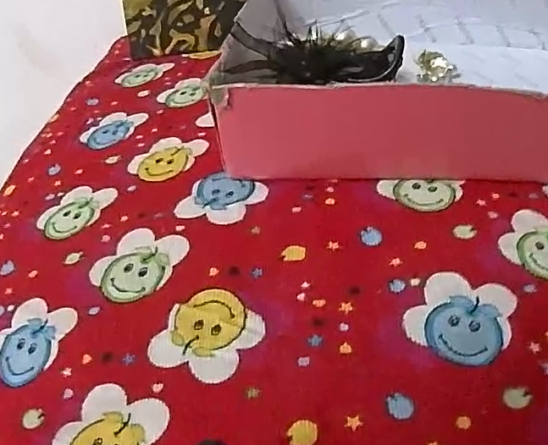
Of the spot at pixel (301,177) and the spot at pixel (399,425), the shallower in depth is the spot at pixel (399,425).
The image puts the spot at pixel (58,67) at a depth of 44 cm.
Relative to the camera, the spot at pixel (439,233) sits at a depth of 19 cm.
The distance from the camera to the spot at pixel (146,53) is 37 cm.
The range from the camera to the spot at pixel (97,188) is 25 cm.
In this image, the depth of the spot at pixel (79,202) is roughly 24 cm.
